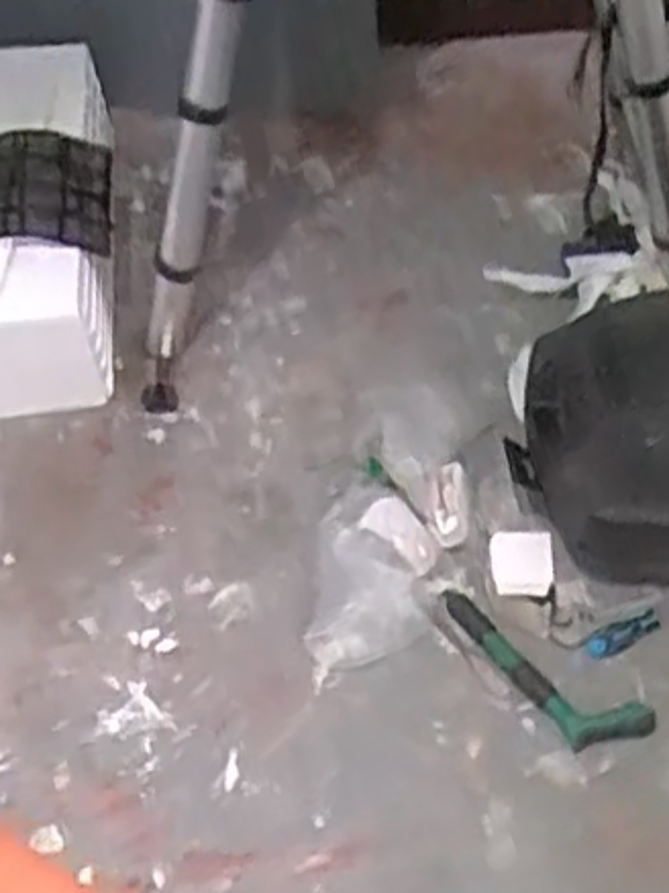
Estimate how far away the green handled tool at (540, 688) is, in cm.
162.0
